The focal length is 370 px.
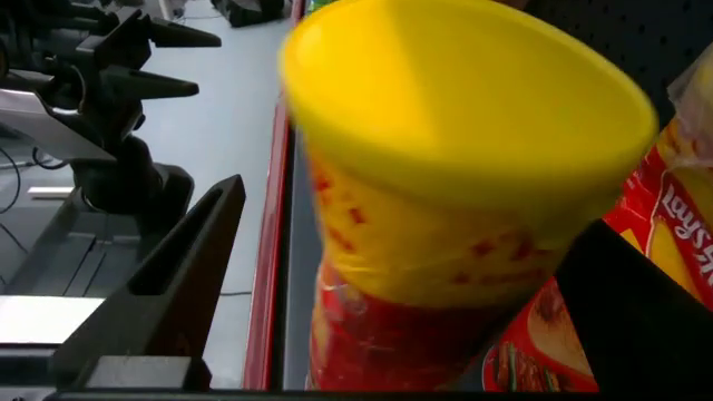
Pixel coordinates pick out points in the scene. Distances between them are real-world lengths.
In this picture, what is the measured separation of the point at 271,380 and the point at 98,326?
17.8 cm

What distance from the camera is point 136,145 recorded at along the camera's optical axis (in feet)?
1.43

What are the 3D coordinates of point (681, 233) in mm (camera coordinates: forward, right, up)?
(116, 105, -11)

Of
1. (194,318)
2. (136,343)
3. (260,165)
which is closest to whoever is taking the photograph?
(136,343)

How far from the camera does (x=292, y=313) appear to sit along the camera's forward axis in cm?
25.3

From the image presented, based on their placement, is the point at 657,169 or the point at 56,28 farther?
the point at 56,28

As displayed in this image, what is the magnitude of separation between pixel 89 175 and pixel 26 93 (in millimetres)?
107

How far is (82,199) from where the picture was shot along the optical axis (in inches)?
17.89

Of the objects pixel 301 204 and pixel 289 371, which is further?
pixel 301 204

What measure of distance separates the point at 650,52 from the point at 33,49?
1.734 feet

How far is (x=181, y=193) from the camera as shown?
498 millimetres

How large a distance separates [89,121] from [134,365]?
1.228ft

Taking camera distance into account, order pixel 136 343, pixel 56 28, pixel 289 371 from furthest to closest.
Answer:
pixel 56 28, pixel 289 371, pixel 136 343

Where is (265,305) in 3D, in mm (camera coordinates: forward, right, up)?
(261, -63, -76)

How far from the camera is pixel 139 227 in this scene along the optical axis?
448mm

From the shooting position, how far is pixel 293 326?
0.25m

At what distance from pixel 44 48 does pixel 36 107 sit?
0.06 meters

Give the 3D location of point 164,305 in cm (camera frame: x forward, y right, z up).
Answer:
(7.4, -3.9, -2.2)

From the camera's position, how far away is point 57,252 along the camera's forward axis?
1.374ft

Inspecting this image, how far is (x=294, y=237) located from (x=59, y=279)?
0.30 meters

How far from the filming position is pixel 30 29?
12.46 inches

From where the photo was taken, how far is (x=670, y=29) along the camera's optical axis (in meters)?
0.28

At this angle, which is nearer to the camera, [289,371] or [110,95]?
[289,371]
